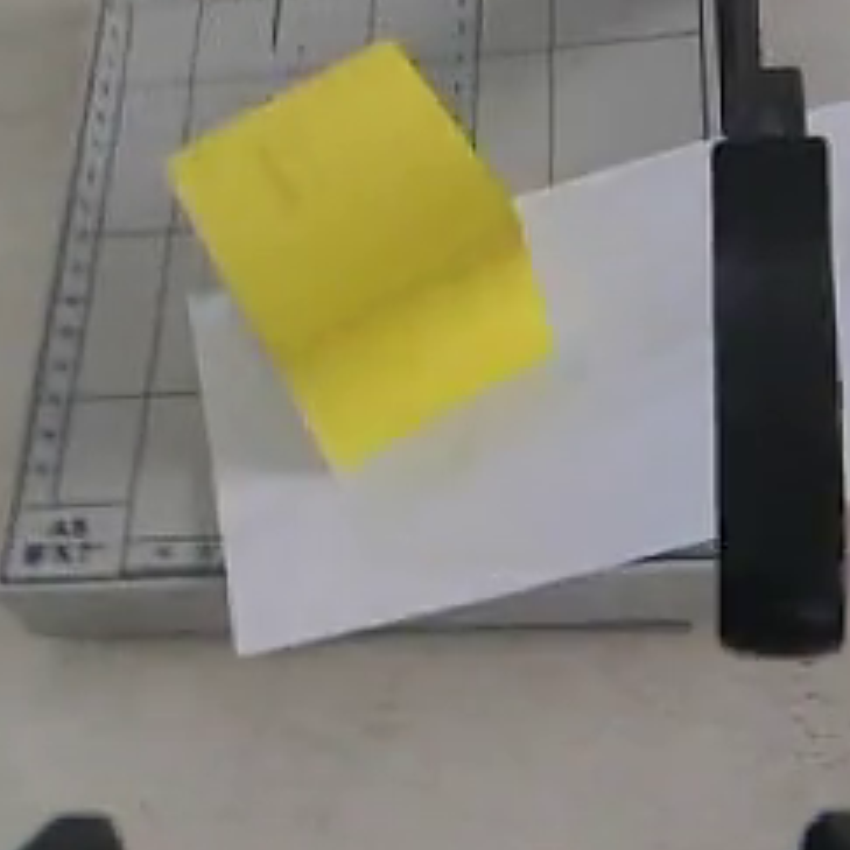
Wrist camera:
**width of the paper seen at (362, 236)? No need to be exact. Tell me briefly.**
Looks like 6 cm.

**Where along the depth axis is the grey gridded board seen at (557, 26), counting from the camera? No need to be exact. Tell me briefly.**
46 cm, roughly.

**Depth to the paper seen at (362, 236), please. No need to be exact. Tell me briefly.**
The camera is 37 cm from the paper seen at (362, 236).

